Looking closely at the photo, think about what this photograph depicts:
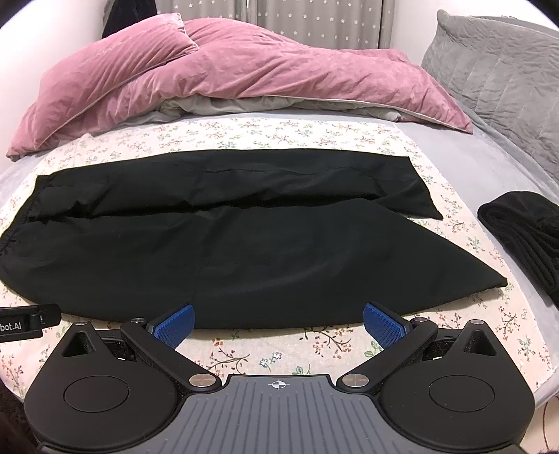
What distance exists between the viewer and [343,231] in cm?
34.0

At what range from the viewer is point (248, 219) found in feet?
1.15

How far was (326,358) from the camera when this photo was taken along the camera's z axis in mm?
234

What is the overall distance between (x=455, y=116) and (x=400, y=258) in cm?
80.1

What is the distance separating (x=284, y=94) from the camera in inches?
26.39

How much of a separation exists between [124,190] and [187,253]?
0.617 feet

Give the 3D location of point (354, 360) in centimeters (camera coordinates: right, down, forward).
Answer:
(7.0, 11.6, 23.3)

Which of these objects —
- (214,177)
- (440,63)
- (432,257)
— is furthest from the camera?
(440,63)

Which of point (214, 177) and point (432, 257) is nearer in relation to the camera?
point (432, 257)

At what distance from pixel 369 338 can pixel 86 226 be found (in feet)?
1.40

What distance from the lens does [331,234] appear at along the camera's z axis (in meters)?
0.34

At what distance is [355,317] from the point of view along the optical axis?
0.26 meters

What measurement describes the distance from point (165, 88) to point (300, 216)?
23.37 inches

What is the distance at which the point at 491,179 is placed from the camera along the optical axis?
0.52 m

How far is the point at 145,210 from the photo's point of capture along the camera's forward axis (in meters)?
0.35

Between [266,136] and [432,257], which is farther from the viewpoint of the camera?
[266,136]

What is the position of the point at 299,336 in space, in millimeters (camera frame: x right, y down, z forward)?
(15, 93, 249)

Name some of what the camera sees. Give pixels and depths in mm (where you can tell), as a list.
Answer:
- grey bedcover (454, 157): 578 mm
- folded black garment (524, 238)
- grey quilted pillow (489, 70)
- crumpled pink duvet (245, 70): 629 mm
